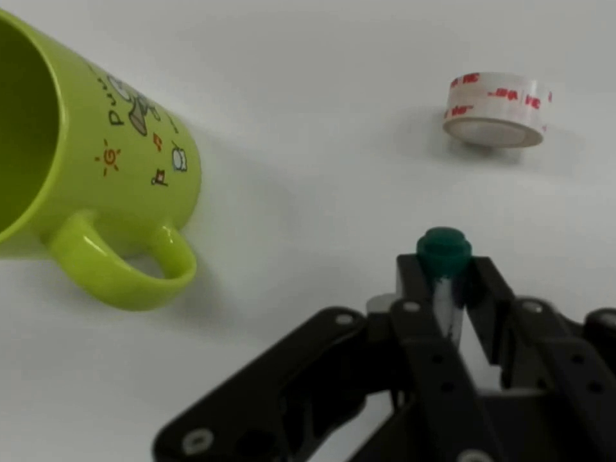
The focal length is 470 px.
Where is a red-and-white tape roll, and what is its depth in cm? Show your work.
Position in the image: (498, 101)
Endpoints: (448, 101), (545, 118)
Apparent size = √((545 - 448)² + (118 - 101)²) = 98 px
True size ≈ 4.0 cm
Distance = focal length · true size / apparent size = 470 · 4.0 / 98 = 19.2 cm
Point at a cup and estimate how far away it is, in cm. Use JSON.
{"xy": [76, 161], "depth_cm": 15.3}
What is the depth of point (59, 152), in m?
0.146
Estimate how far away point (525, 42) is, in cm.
22.4
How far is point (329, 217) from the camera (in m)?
0.231
